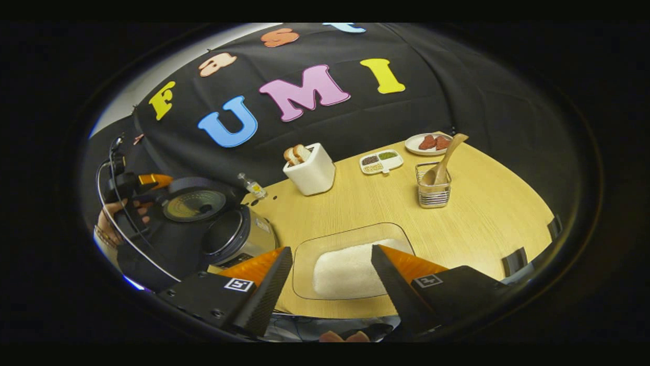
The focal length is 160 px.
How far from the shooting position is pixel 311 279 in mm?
286

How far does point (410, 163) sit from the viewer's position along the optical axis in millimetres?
501

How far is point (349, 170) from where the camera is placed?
2.087 feet

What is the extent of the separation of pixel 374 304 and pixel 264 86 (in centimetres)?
94.0

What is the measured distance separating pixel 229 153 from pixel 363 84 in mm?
810

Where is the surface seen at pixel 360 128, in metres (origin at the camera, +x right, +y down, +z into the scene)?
(0.174, -0.314, 0.732)

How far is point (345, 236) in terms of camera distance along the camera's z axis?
1.149 feet

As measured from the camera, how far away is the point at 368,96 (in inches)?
24.35

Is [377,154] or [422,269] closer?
[422,269]

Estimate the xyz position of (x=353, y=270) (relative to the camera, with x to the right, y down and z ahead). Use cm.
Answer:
(5.6, 19.5, 26.5)

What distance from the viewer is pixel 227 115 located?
61.9 cm

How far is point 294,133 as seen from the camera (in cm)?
74.4

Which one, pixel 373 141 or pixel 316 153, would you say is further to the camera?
pixel 373 141

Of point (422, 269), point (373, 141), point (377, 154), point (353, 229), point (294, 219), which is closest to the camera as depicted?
point (422, 269)

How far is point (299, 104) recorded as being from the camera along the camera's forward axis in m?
0.65

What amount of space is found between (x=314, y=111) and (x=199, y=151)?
0.69 metres

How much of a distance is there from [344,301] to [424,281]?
0.815ft

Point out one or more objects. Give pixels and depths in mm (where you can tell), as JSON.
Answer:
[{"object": "plate", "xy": [413, 145], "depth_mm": 570}, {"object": "wire chopstick holder", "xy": [434, 192]}, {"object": "white toaster", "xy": [311, 175], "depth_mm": 532}, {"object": "small clear bottle", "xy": [252, 187]}, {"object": "clear tray", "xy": [306, 256]}, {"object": "divided condiment dish", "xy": [381, 162], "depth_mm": 572}]
